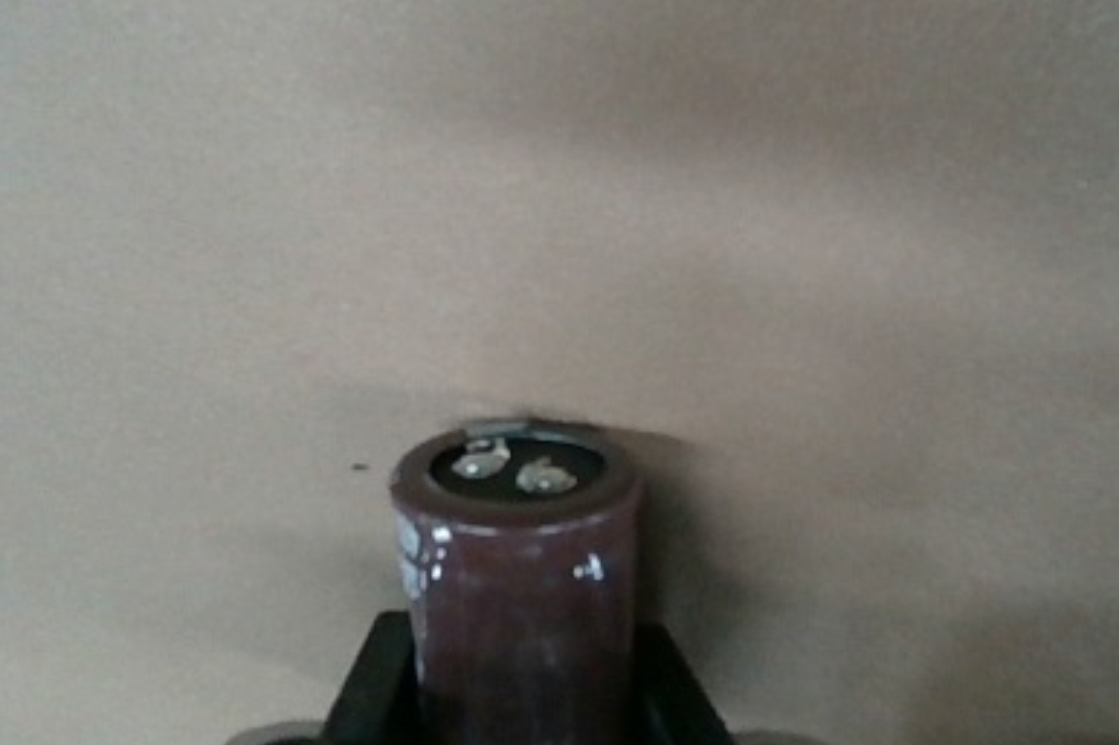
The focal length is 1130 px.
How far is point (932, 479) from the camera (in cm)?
14.1
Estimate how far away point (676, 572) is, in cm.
15.2
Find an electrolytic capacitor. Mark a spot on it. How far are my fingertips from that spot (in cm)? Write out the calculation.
Where the fingertips would meet: pixel (527, 718), depth ≈ 16.4 cm
Electrolytic capacitor: pixel (517, 717), depth ≈ 12.8 cm
Ahead = object depth - fingertip depth = 12.8 - 16.4 = -3.6 cm
Right of the fingertips ≈ 0.1 cm
Down from the fingertips ≈ -1.4 cm
Distance = √(ahead² + right² + down²) = √((-3.6)² + 0.1² + (-1.4)²) = 3.9 cm
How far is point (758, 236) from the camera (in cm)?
13.5
